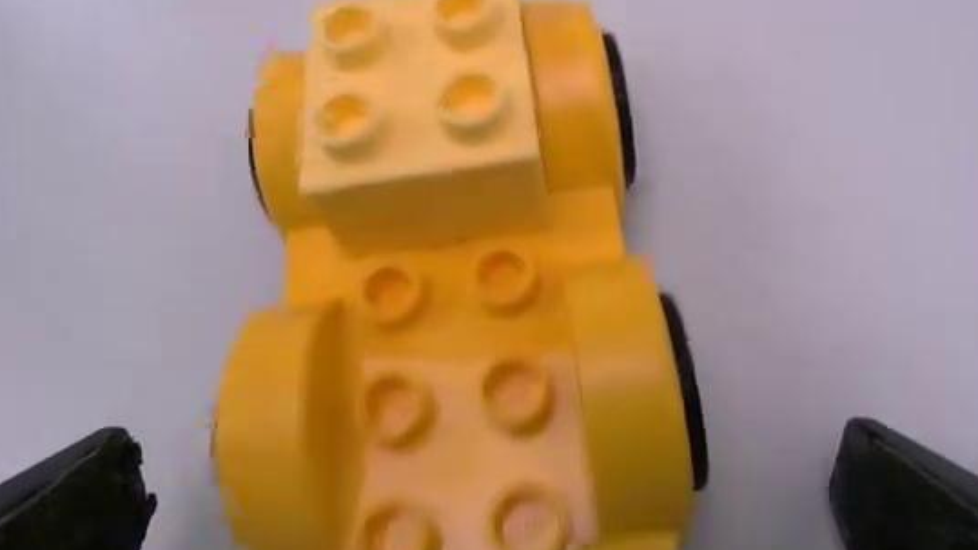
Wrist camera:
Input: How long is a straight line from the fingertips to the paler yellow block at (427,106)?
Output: 4.8 centimetres
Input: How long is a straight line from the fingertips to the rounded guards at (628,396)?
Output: 2.8 centimetres
